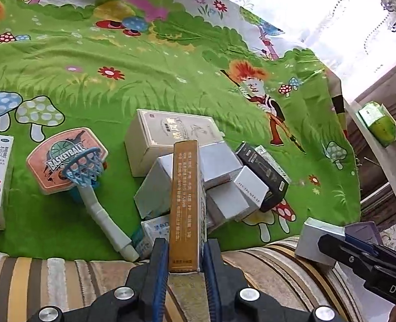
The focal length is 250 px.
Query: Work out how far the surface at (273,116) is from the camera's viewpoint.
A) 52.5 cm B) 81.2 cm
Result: A
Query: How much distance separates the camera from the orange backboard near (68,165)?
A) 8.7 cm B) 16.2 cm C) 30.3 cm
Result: B
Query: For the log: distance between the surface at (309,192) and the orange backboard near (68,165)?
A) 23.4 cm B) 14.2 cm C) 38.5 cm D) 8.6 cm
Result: C
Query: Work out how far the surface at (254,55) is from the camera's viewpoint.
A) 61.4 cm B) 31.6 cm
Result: A
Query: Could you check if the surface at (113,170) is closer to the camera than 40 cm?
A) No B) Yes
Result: B
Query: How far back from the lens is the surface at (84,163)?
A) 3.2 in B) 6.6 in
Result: B
